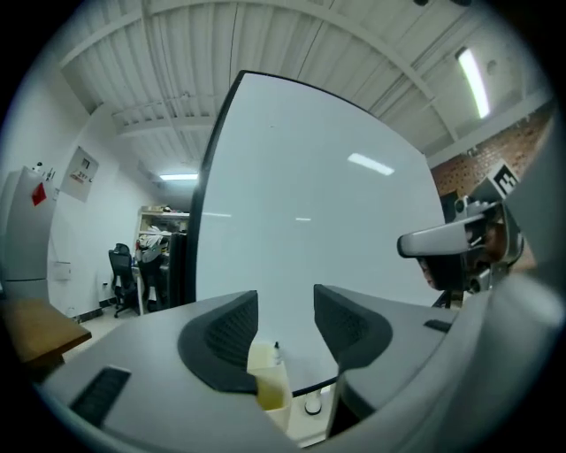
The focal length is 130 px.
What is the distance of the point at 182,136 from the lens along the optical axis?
4.872 ft

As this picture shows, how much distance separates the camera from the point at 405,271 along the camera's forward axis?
29.2 centimetres

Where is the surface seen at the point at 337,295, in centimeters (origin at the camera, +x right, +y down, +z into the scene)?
(3.2, 4.2, 7.1)

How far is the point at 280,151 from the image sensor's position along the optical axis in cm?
23.7

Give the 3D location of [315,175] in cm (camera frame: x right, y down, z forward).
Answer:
(6.1, -9.7, 24.7)

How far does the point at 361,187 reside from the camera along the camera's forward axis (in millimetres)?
281

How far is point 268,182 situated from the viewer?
217 millimetres

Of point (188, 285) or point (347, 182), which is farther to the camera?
point (347, 182)

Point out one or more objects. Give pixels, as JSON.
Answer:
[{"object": "cream block", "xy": [268, 380]}]

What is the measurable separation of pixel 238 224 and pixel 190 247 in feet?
0.248

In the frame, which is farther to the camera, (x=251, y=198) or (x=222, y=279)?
(x=251, y=198)

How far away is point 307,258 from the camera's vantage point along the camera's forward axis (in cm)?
20.9

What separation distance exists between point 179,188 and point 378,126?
328.9 centimetres

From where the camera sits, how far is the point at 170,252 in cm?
14.5

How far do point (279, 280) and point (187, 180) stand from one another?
2849mm

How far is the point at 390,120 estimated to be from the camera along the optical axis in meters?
1.276

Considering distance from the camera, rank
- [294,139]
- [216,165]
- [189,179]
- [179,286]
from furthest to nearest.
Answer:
[189,179] > [294,139] > [216,165] > [179,286]

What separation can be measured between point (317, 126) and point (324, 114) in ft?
0.255
